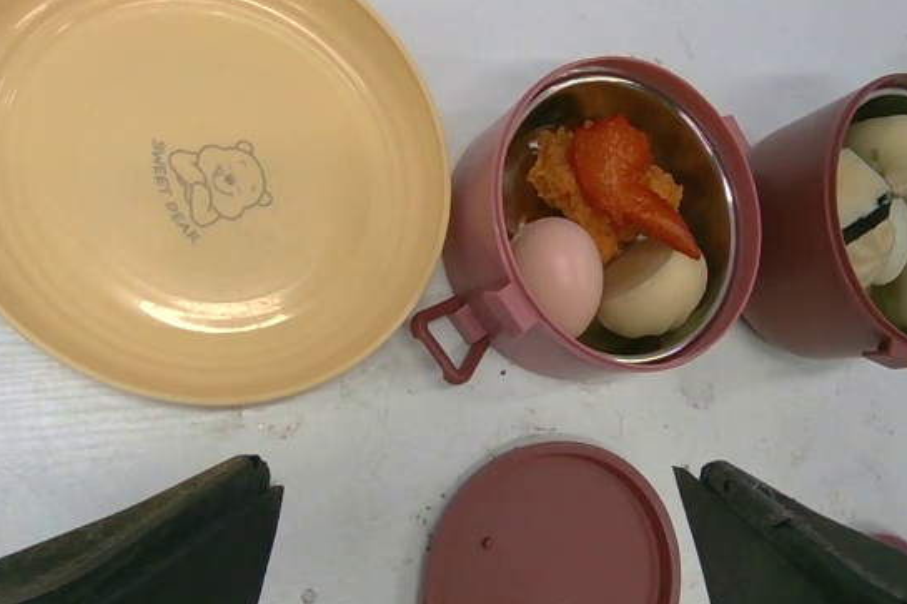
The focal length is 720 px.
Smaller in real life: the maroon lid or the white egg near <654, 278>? The white egg.
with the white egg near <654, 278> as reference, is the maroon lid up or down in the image Down.
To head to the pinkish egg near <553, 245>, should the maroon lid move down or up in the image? Up.
